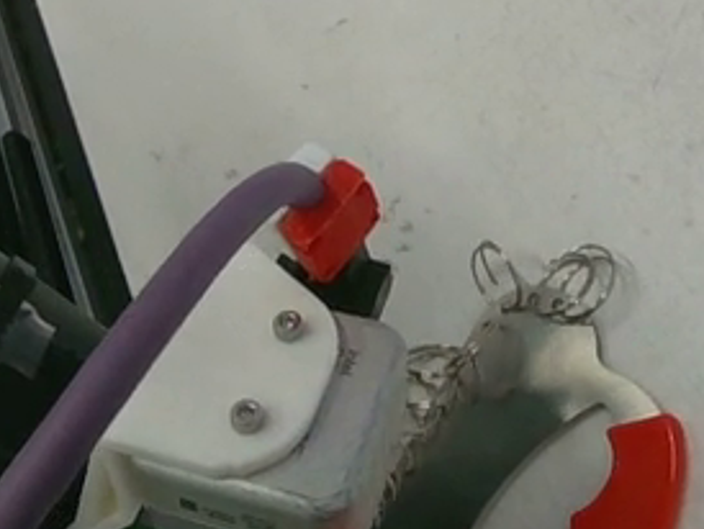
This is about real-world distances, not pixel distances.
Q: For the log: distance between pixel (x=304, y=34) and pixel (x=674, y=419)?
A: 0.211 meters
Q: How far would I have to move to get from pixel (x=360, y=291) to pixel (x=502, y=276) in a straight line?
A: 0.124 meters
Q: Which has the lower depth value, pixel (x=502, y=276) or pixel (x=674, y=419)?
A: pixel (x=674, y=419)
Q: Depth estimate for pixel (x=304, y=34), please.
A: 0.397 meters
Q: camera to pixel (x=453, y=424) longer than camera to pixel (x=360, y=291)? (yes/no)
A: yes
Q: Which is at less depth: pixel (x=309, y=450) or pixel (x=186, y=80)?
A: pixel (x=309, y=450)
